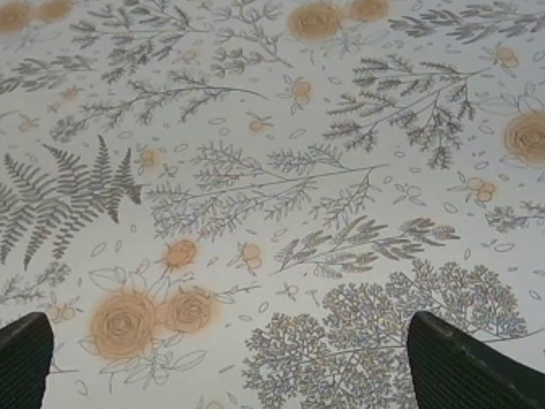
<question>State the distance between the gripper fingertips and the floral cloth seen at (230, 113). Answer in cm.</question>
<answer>31.6</answer>
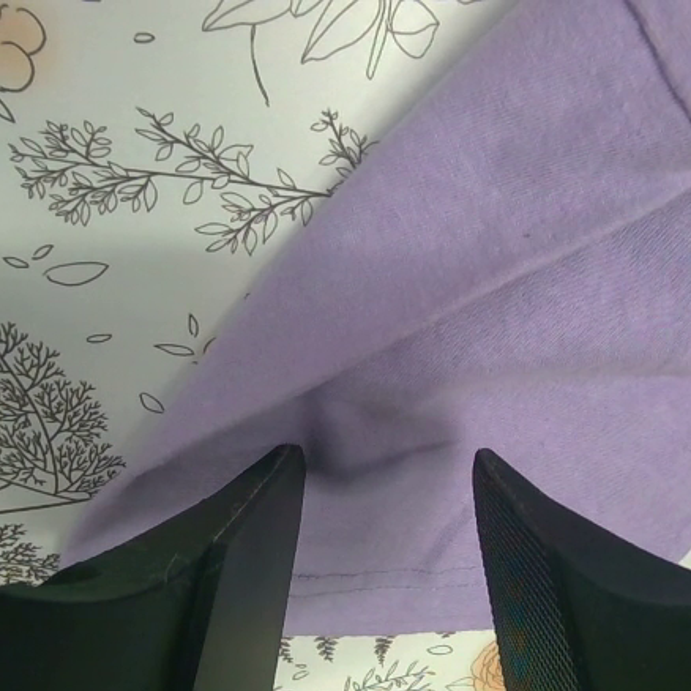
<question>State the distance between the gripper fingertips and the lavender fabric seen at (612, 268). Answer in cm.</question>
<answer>6.9</answer>
